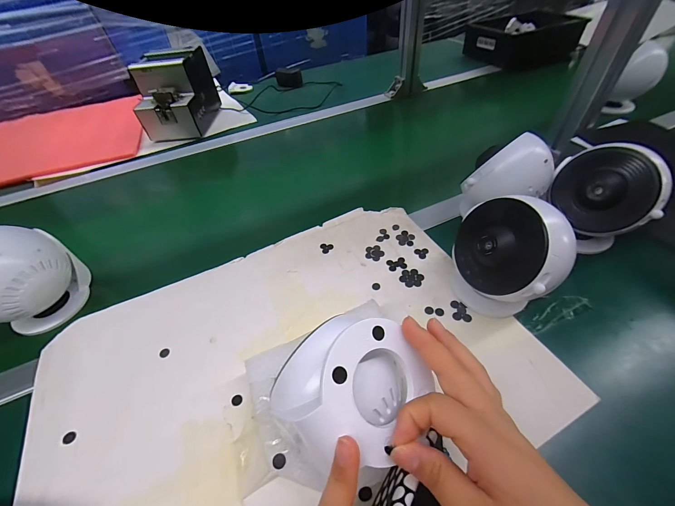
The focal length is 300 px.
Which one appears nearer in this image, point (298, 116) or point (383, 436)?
point (383, 436)

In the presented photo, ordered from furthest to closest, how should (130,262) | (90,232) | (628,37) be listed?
(130,262)
(90,232)
(628,37)

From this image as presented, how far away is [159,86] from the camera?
2.191 feet

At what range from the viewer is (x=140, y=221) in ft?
3.952

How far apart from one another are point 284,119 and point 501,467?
79.0 centimetres

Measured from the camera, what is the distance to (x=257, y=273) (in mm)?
410

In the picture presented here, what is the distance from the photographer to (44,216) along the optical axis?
99.2 cm

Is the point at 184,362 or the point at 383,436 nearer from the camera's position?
the point at 383,436

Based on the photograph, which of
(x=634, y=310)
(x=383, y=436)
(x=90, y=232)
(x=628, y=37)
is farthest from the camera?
(x=90, y=232)

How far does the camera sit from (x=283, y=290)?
389mm

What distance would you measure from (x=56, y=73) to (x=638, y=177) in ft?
4.226

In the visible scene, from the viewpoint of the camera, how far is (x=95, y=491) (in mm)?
256

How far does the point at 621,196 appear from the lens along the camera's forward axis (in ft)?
1.123

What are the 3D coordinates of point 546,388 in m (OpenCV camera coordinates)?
(0.200, 0.129, 0.289)

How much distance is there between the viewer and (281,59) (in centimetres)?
107.0

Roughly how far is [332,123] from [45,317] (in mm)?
1215

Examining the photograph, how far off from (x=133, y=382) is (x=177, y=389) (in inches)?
1.93

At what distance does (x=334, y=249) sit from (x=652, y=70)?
0.770 m

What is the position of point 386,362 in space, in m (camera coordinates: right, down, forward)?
(0.036, 0.080, 0.220)

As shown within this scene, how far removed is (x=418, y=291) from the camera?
376 millimetres

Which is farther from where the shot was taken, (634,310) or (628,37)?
(628,37)

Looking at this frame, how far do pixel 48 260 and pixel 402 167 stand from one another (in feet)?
2.883

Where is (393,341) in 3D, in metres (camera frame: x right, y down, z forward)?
(0.039, 0.062, 0.210)
